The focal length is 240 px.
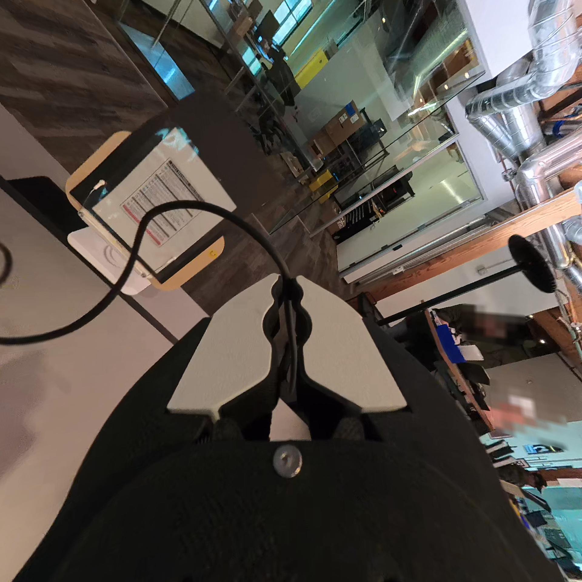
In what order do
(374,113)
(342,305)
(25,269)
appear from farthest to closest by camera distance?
(374,113) → (25,269) → (342,305)

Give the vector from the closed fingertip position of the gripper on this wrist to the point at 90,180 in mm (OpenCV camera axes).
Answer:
(-463, -250, 420)

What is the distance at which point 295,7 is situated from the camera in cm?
477.8

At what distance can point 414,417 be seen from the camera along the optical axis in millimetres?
62

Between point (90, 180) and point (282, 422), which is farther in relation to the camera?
point (282, 422)

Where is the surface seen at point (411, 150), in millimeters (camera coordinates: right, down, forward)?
(1988, -2307, 4018)

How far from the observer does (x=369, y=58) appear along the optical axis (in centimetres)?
447.4

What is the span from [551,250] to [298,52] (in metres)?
5.433

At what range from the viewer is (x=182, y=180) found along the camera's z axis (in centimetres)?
56.8

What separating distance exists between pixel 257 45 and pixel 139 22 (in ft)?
6.293

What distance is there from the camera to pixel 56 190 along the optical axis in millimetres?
685

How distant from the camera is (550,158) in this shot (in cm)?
222.4

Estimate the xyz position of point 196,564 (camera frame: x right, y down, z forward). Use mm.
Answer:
(-15, 43, 38)

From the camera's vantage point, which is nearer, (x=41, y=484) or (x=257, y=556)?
(x=257, y=556)

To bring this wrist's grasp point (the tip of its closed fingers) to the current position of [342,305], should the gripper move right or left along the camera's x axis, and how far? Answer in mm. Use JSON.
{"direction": "right", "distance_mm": 23}

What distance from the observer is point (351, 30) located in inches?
174.85

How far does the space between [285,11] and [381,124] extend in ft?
9.559

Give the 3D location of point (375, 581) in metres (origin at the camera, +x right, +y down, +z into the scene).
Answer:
(0.013, 0.044, 0.037)

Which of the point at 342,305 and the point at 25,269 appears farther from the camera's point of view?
the point at 25,269

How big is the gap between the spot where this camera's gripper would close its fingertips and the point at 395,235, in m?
4.549

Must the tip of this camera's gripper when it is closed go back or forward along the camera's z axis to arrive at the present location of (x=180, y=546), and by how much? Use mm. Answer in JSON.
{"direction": "back", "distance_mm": 105}

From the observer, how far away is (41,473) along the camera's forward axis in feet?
1.490

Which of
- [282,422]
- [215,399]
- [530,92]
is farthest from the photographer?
[530,92]

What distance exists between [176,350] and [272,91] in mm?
3793

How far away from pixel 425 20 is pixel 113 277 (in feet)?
17.850

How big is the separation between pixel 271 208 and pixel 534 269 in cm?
292.5

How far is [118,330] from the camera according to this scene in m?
0.658
